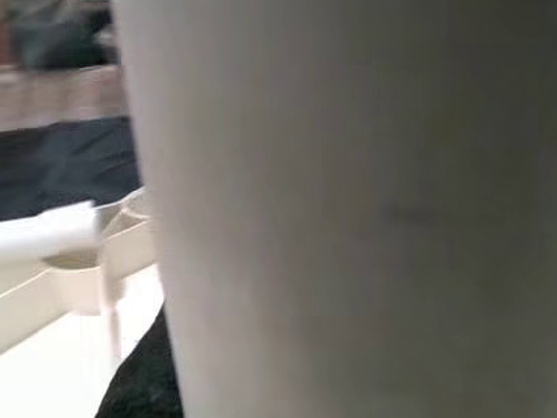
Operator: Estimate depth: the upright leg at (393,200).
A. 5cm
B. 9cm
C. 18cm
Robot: A
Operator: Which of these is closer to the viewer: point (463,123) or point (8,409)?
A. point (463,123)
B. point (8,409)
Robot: A
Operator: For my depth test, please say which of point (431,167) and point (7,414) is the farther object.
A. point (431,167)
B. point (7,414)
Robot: B
